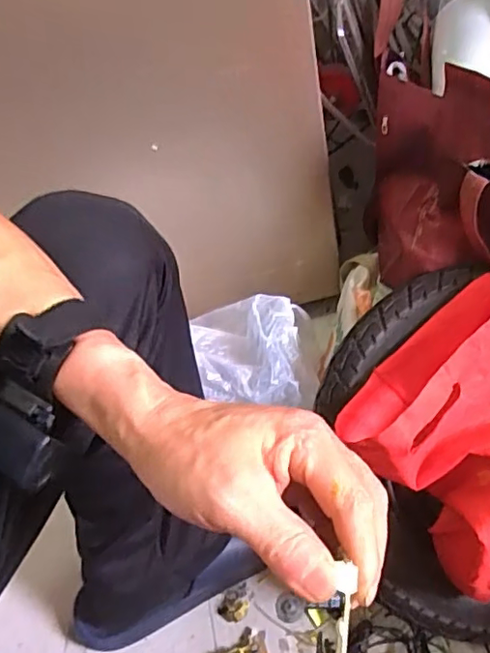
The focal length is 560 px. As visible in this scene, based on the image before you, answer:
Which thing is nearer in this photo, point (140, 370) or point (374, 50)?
point (140, 370)

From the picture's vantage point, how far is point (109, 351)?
31.3cm

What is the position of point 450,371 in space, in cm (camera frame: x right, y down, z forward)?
(18.0, 4.0, 46.5)

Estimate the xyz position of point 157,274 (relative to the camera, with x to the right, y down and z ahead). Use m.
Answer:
(-0.058, -0.035, 0.424)

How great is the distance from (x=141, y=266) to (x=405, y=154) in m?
0.359

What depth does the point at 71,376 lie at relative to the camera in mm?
310

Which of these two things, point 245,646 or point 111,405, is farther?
point 245,646

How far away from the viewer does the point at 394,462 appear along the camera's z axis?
1.534ft

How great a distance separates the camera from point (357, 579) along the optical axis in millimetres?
245

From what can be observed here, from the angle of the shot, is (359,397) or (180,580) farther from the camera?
(180,580)

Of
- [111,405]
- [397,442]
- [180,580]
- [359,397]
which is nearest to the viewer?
[111,405]

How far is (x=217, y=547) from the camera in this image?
0.614m

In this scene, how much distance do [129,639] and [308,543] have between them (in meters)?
0.517

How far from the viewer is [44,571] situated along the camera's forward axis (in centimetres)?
73.4

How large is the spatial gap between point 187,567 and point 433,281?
0.396m

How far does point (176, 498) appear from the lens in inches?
10.52

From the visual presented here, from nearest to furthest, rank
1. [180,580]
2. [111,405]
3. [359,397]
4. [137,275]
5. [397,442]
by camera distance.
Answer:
[111,405] < [137,275] < [397,442] < [359,397] < [180,580]

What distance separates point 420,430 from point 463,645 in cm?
30.7

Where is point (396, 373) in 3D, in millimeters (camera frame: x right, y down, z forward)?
(151, 48, 536)

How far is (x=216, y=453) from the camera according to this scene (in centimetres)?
26.1

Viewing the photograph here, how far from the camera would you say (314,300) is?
83.3 cm

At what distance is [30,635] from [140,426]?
55.0 cm

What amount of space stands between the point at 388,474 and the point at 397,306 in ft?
0.570
